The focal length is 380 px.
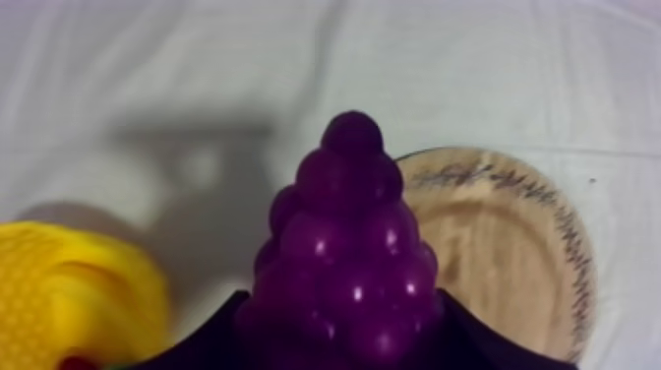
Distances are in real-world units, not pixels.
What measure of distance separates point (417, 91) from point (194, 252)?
0.262 metres

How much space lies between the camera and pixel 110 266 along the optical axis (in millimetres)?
257

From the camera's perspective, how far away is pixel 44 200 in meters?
0.333

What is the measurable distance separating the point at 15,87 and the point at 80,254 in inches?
10.44

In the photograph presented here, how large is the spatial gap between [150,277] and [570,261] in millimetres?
389

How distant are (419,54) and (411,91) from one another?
0.135 ft

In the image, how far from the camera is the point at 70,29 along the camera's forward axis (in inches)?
13.42

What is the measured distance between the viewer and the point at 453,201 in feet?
1.094

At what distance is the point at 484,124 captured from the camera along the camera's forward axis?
1.157 ft

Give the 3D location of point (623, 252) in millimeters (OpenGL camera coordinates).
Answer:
(331, -73, -332)

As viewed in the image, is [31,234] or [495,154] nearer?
[31,234]

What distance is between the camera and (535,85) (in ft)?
1.168

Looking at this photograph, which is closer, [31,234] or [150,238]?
[31,234]

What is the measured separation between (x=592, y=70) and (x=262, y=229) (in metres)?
0.408

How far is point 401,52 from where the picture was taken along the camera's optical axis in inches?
14.08

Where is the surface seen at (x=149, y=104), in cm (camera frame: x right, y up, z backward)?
(-18.1, 8.3, -34.4)

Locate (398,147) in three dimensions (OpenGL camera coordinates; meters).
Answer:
(0.063, 0.038, -0.345)

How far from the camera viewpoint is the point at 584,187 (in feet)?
1.114

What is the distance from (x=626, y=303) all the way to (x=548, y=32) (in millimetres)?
327

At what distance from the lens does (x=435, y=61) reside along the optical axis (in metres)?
0.358
